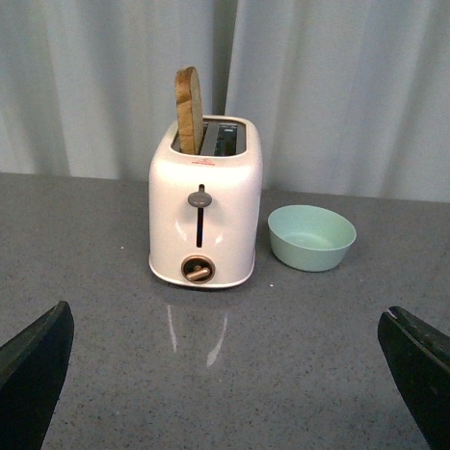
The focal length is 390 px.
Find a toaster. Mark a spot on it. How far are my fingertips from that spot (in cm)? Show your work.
Where the fingertips would meet: at (222, 317), depth ~ 10.2 cm
Toaster: at (204, 195), depth ~ 38.4 cm
Forward = object depth - fingertip depth = 38.4 - 10.2 = 28.2 cm
Right of the fingertips ~ 0.7 cm
Down from the fingertips ~ -6.3 cm
Distance = sqrt(forward**2 + right**2 + down**2) = sqrt(28.2**2 + 0.7**2 + (-6.3)**2) = 28.9 cm
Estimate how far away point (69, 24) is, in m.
0.60
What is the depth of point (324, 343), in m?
0.41
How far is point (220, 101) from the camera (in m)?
0.65
